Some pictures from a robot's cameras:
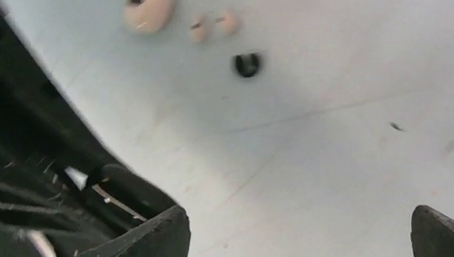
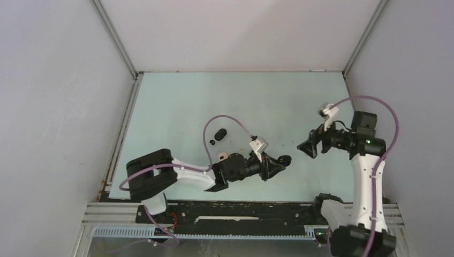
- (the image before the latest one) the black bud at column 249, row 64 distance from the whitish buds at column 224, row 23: 5.4 cm
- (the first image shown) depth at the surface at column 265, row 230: 35.7 cm
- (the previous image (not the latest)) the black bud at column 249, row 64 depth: 39.8 cm
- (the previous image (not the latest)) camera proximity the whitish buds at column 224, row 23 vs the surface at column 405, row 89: The surface at column 405, row 89
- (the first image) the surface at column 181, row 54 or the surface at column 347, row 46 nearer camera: The surface at column 347, row 46
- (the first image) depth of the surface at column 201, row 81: 41.8 cm
